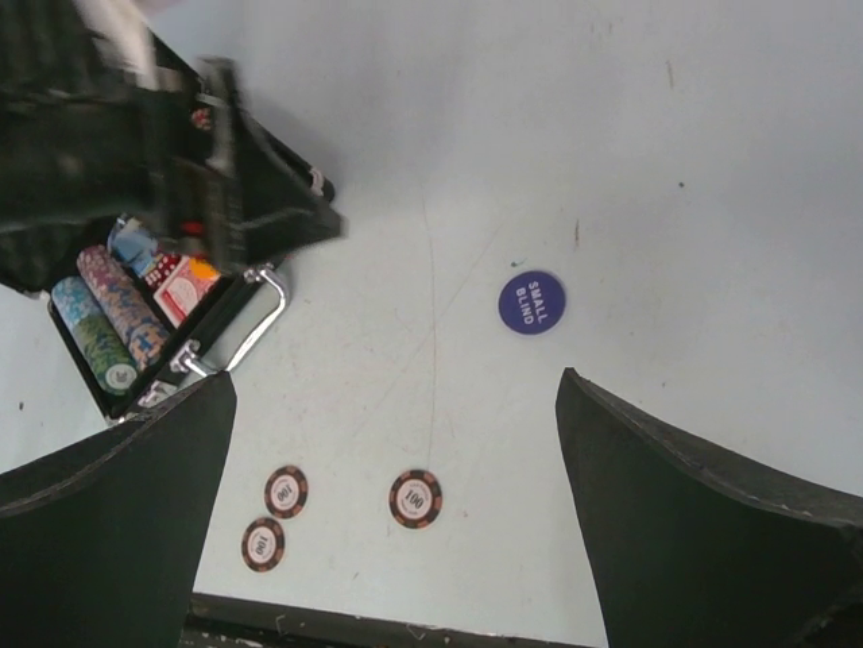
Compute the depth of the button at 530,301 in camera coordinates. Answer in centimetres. 41.8 cm.
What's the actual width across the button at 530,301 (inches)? 1.9 in.
